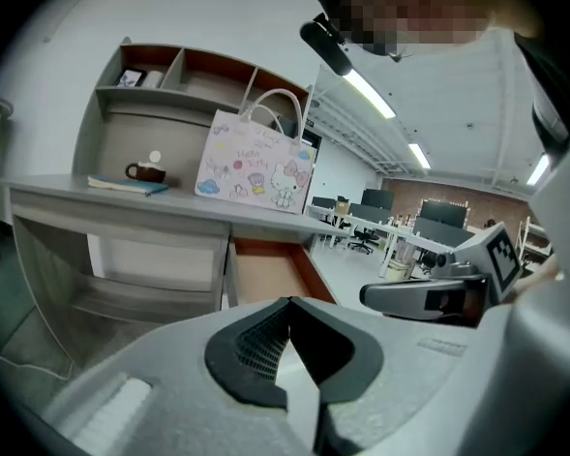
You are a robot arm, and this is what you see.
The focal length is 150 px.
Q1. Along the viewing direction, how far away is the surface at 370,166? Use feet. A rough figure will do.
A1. 15

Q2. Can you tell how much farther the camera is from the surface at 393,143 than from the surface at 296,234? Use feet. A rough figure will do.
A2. 9

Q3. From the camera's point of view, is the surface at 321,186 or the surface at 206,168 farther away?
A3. surface at 321,186

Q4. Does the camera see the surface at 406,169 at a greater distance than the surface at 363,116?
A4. Yes

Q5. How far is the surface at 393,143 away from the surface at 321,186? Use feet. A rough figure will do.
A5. 8

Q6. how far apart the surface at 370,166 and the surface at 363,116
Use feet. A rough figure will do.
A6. 8

